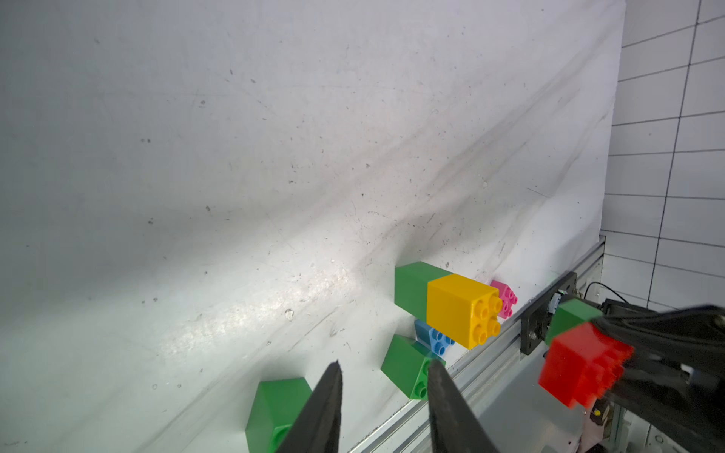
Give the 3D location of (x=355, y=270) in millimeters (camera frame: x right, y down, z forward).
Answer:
(-15, 31, 197)

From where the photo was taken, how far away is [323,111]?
0.163 meters

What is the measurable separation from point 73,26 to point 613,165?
30.81 inches

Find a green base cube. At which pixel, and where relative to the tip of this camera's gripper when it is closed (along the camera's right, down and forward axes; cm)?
(410,287), offset (2.9, -0.5, 11.3)

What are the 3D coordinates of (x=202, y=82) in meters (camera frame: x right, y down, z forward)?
(-0.085, -0.067, 0.125)

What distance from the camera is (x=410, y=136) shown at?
0.688ft

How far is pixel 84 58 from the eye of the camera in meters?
0.102

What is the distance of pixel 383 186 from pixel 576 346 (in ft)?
0.512

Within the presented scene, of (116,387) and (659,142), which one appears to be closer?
(116,387)

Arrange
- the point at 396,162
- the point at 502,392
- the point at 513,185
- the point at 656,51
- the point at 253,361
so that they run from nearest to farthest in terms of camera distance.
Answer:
the point at 253,361, the point at 396,162, the point at 513,185, the point at 502,392, the point at 656,51

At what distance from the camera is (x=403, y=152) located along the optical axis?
20.7 centimetres

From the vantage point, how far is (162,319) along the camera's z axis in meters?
0.130

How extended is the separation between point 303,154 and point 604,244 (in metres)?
0.738

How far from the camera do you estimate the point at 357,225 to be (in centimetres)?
19.2

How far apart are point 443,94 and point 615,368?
22.2 cm

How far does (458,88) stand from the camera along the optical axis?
235 mm

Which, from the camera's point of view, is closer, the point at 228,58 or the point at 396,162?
the point at 228,58

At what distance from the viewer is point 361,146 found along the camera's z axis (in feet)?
0.604
